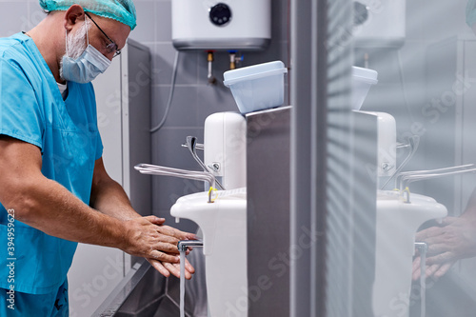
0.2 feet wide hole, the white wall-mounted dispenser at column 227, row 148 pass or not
Nope.

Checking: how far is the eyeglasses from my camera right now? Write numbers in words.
Six feet.

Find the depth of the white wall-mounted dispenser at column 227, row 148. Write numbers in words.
Five feet.

